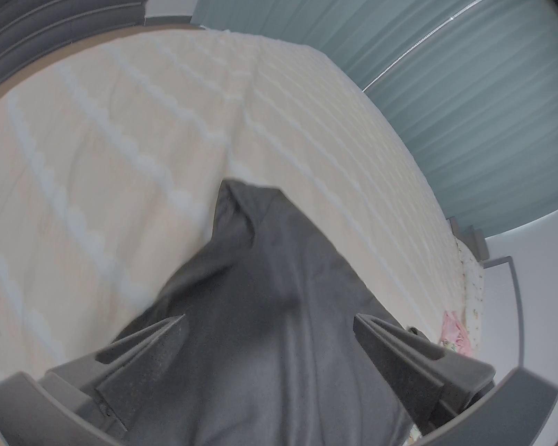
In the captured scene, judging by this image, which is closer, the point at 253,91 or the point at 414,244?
the point at 253,91

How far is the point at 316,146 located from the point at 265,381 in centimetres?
30.0

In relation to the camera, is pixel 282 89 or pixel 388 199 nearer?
pixel 282 89

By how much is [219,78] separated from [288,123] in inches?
4.82

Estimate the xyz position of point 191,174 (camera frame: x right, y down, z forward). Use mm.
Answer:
(-75, -42, 142)

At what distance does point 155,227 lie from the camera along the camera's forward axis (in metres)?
0.114

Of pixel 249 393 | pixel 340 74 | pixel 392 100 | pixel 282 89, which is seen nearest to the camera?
pixel 249 393

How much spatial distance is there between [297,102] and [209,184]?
264mm

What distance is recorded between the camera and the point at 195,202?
0.136 metres

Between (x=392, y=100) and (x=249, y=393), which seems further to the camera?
(x=392, y=100)

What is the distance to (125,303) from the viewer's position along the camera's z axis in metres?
0.087

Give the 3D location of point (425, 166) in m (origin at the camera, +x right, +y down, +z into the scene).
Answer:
(1.147, -0.445, 1.150)

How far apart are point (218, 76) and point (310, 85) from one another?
10.59 inches

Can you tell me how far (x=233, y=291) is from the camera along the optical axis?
12.4 centimetres

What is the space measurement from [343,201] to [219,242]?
0.193 metres

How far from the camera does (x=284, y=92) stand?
0.290 metres

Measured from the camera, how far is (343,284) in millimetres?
187

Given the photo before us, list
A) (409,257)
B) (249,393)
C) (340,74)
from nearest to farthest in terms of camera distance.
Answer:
(249,393)
(409,257)
(340,74)

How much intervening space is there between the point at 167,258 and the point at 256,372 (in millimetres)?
109

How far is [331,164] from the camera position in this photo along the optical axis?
0.901 ft

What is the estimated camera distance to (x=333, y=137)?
0.321m

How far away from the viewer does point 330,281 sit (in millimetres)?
177

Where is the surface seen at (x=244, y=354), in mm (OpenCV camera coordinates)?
(-24, 96, 111)
